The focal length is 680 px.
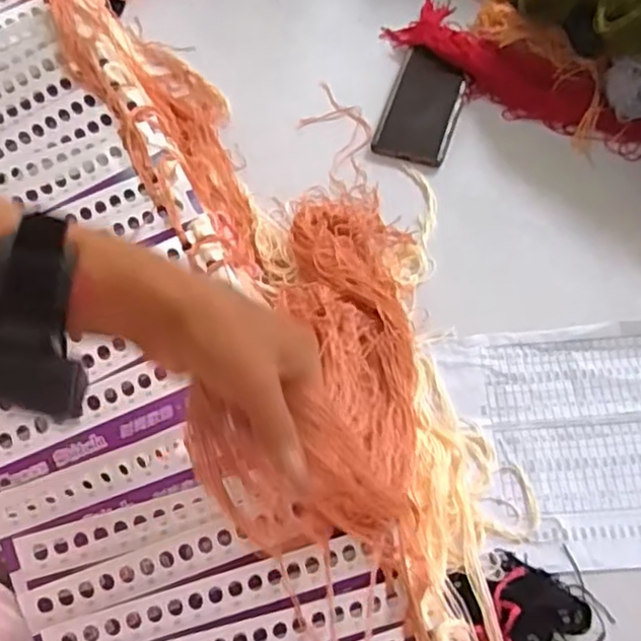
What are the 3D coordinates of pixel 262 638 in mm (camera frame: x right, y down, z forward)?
(-39, 210, 446)

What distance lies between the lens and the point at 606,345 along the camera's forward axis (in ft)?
2.030

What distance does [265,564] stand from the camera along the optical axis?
1.479 feet

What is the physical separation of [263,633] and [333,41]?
64.0 centimetres

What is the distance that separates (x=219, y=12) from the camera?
0.830 meters

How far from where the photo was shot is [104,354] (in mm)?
526

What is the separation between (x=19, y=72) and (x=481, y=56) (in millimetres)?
462

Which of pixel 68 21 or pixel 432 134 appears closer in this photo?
pixel 68 21

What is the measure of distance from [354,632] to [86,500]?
0.675 feet

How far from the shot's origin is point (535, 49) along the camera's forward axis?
28.98 inches

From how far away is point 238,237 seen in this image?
646mm

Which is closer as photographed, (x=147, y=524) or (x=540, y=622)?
(x=147, y=524)

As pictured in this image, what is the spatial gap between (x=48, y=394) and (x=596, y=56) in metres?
0.657

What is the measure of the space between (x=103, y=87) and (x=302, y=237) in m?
0.226

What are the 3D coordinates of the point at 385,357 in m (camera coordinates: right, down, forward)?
(0.056, 0.032, 0.597)

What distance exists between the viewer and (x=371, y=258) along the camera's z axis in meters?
0.652

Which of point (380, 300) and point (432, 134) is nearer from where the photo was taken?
point (380, 300)

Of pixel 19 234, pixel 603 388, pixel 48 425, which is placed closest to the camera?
pixel 19 234

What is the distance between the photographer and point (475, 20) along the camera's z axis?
77.9 cm

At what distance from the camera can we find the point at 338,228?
25.89 inches

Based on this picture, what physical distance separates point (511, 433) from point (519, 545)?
0.302 feet

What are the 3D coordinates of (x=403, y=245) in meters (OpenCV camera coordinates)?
(0.079, -0.072, 0.665)

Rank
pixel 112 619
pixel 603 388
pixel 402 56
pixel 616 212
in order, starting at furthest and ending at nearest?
pixel 402 56 → pixel 616 212 → pixel 603 388 → pixel 112 619
